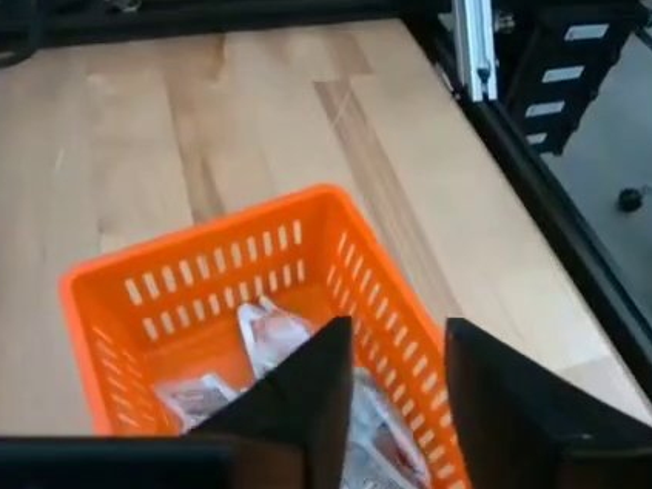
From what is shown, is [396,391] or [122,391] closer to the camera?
[122,391]

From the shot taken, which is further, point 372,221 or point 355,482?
point 372,221

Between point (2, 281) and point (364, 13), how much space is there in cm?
30.5

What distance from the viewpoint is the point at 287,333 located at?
0.221 meters

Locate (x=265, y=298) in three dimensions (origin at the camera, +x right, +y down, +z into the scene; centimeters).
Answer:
(-2.8, 2.5, 23.4)

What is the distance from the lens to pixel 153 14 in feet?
1.126

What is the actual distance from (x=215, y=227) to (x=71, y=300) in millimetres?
55

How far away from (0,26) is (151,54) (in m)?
0.085

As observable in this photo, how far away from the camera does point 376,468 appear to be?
191 millimetres

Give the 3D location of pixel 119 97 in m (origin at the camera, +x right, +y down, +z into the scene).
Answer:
(-0.128, -0.091, 0.319)

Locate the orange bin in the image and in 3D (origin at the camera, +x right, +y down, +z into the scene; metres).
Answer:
(188,256), at (-0.053, 0.005, 0.199)

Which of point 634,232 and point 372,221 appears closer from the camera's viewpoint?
point 372,221

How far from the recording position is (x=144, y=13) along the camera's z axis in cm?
34.0

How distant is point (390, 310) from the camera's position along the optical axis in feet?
0.642

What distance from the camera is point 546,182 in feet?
0.973

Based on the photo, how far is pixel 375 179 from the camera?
0.296 metres

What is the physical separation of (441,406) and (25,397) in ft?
0.555

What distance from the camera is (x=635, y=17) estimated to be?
450 mm
